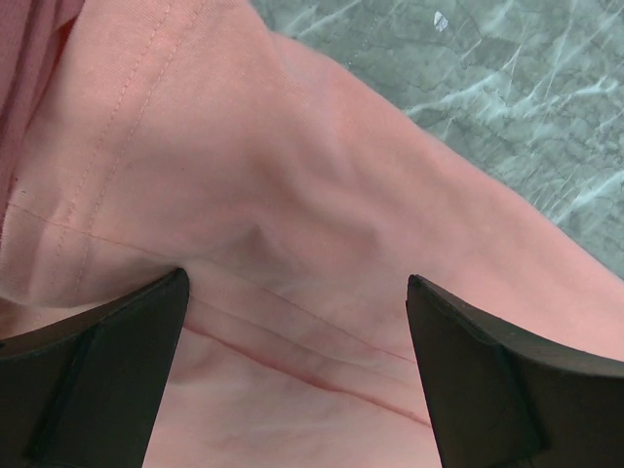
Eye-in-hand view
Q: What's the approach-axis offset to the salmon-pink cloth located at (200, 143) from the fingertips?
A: 2.3 centimetres
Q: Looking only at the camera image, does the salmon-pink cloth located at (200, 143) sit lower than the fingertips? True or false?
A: False
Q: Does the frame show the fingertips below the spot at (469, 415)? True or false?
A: False
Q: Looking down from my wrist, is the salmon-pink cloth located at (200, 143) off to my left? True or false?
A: True
